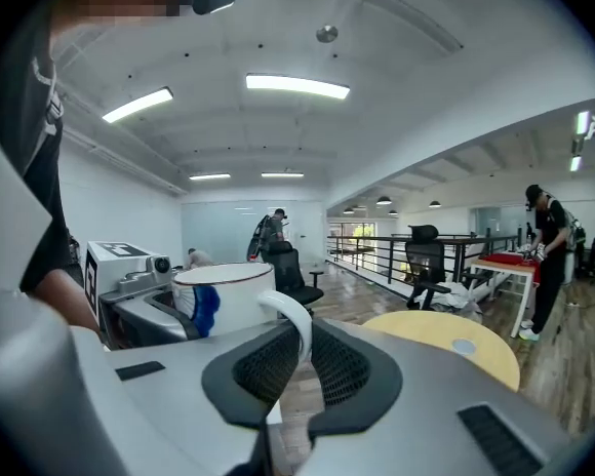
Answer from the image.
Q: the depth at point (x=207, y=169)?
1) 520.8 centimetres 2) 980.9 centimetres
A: 1)
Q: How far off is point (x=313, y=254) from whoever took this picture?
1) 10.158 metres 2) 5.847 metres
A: 2)
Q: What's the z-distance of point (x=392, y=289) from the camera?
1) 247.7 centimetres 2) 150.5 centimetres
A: 1)
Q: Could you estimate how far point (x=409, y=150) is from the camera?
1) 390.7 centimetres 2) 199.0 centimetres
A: 2)
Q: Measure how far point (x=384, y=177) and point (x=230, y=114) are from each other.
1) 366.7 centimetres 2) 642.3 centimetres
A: 1)
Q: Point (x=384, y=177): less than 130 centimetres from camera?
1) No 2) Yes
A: 1)
